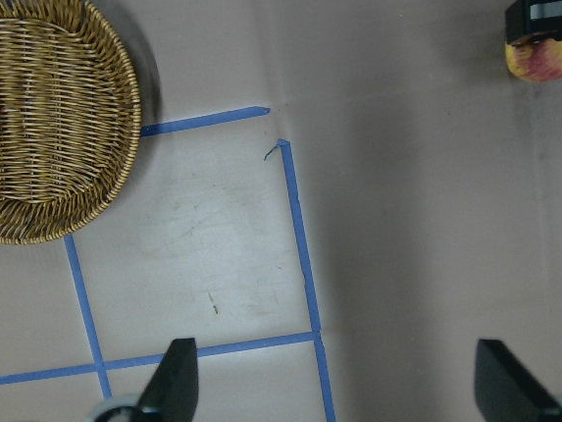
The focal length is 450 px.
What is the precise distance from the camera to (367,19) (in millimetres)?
423

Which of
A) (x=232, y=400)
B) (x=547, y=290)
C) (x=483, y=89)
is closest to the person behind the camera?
(x=483, y=89)

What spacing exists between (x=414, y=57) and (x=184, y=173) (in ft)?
0.819

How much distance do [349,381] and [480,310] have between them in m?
0.154

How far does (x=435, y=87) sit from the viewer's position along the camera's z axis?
42.9 cm

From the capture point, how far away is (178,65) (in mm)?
440

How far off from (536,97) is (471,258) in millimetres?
167

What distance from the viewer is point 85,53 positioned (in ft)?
1.437

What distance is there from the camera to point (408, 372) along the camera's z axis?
1.566 ft

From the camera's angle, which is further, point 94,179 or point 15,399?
point 15,399

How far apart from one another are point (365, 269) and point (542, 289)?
180 millimetres

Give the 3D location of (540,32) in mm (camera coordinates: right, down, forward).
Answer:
(183, -126, 312)

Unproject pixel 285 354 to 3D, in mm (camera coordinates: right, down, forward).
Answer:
(5, 151, 481)

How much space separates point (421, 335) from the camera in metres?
0.470

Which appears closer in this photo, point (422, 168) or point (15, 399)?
point (422, 168)

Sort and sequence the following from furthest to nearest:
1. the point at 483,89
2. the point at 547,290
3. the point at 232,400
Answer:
1. the point at 232,400
2. the point at 547,290
3. the point at 483,89

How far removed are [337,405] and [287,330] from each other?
0.100 meters

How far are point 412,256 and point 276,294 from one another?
144 mm

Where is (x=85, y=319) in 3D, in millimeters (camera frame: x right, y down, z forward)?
(-206, 115, 487)

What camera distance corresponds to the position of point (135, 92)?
0.412 meters

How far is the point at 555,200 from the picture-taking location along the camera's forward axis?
17.32 inches

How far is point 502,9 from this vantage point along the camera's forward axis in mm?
415
